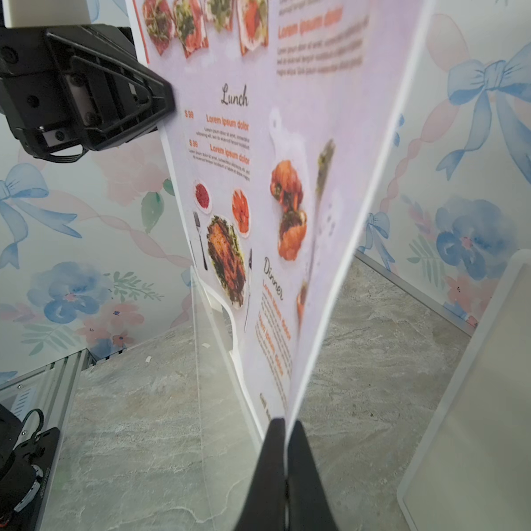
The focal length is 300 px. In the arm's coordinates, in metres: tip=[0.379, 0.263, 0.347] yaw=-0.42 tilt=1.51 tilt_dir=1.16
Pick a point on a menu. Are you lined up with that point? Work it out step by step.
Menu: pixel (288, 76)
Where the gripper would land if lowered vertically: (297, 435)
Offset right in the image ≈ 0.013 m, ignoring height (the point only appears left of the landing spot because of the viewpoint)
Offset up in the image ≈ 0.052 m
Image right, in the arm's axes = (cos(yaw), sin(yaw)) = (cos(-0.42), sin(-0.42)) = (0.913, -0.408)
Image up, in the arm's axes = (-sin(yaw), cos(yaw)) = (0.408, 0.913)
Move = offset right × image right + offset up × image up = 0.013 × (0.913, -0.408) + 0.052 × (0.408, 0.913) = (0.033, 0.042) m
Goal = tip + move = (0.379, 0.263) + (0.033, 0.042) = (0.412, 0.305) m
Length of the move = √(0.033² + 0.042²) = 0.053 m
Lined up (within 0.02 m)? 0.053 ≥ 0.02, so no
